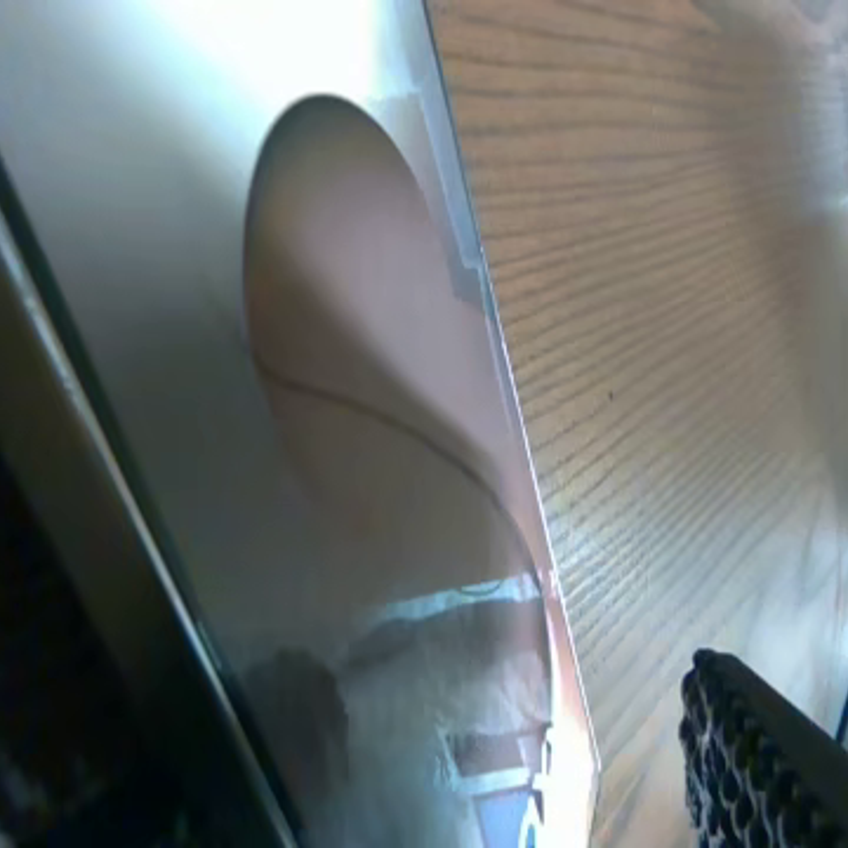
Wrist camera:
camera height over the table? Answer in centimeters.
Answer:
It's 7.6 centimetres up.
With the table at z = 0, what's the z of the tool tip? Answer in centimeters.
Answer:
The drop is 2.3 centimetres.
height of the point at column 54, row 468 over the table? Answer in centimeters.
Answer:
It's 0.0 centimetres up.
